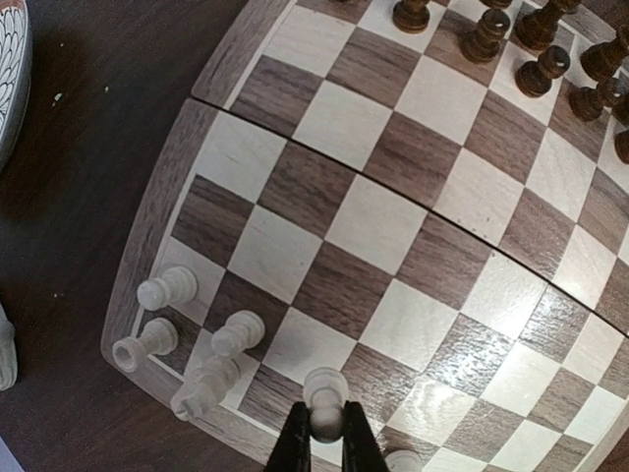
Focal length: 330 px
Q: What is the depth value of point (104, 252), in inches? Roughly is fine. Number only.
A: 7
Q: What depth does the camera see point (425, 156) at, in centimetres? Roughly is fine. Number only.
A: 12
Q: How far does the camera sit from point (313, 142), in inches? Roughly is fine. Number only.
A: 5
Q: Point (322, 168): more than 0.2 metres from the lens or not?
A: no
